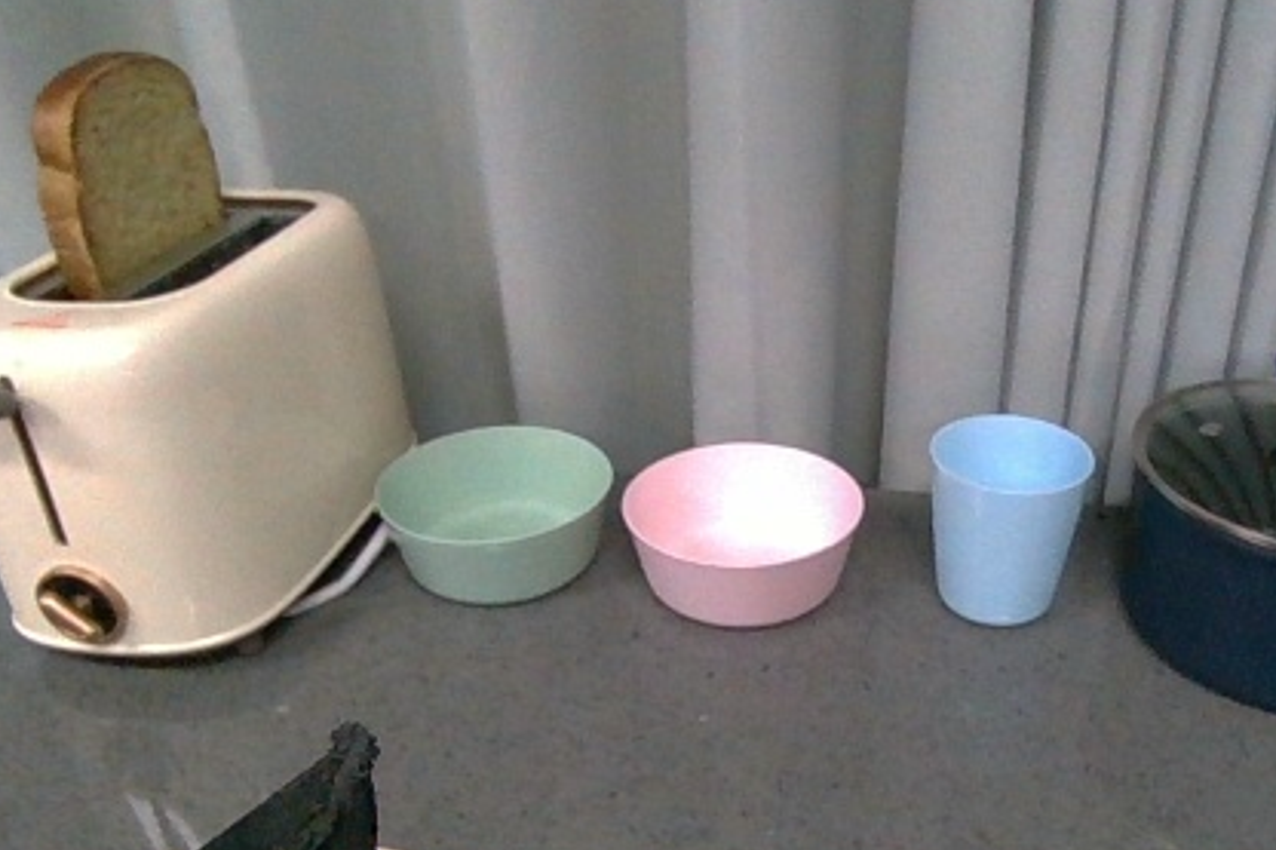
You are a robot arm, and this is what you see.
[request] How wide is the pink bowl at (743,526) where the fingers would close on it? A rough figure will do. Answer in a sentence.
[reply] In reality, the pink bowl at (743,526) is 105 mm wide.
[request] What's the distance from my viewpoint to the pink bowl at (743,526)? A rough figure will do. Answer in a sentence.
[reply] In camera coordinates, the pink bowl at (743,526) has a depth of 634 mm.
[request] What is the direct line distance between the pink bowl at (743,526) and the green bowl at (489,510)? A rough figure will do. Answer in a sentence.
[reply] The distance from the pink bowl at (743,526) to the green bowl at (489,510) is 137 mm.
